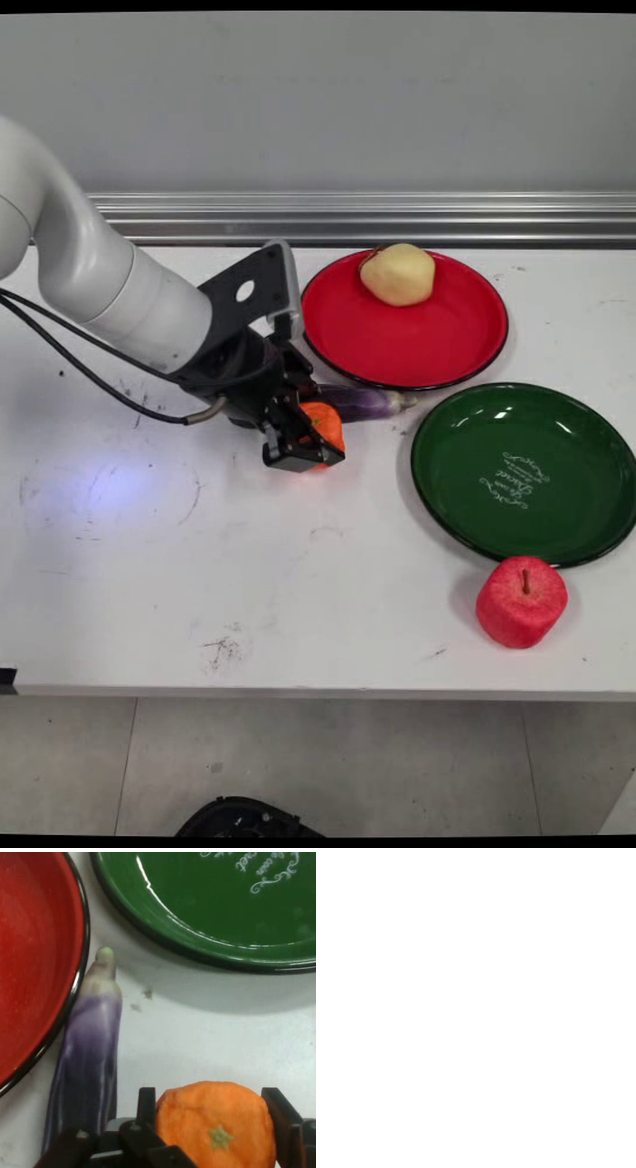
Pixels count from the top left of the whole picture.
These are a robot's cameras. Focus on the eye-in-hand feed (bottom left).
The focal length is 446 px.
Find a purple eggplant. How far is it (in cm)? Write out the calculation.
Location: (87, 1052)
Opposite edges: (60, 1048), (117, 1056)
Apparent size = √((117 - 60)² + (1056 - 1048)²) = 58 px
True size ≈ 2.9 cm
Depth = focal length · true size / apparent size = 446 · 2.9 / 58 = 22.3 cm
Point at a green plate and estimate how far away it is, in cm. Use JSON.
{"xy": [246, 918], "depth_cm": 27.5}
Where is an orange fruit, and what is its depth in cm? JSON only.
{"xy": [216, 1132], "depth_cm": 15.5}
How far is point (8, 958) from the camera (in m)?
0.28
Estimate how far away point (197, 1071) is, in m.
0.25
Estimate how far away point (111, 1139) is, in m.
0.14
